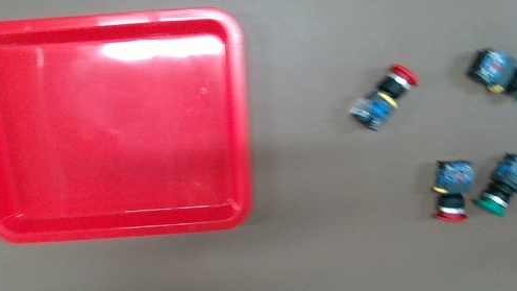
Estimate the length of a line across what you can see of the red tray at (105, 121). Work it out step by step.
Actual size: about 26.0 cm
Edges: (92, 16), (107, 236)
Size in pixels = sqrt((107 - 92)^2 + (236 - 16)^2) = 221 px
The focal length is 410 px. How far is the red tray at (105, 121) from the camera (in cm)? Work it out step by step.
Distance from the camera = focal length * actual size / size in pixels = 410 * 26.0 / 221 = 48.2 cm
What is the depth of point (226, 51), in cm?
47.8
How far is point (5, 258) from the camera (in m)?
0.541
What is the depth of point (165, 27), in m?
0.463
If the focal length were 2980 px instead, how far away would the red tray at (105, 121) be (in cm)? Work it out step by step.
Distance from the camera = focal length * actual size / size in pixels = 2980 * 26.0 / 221 = 350.6 cm
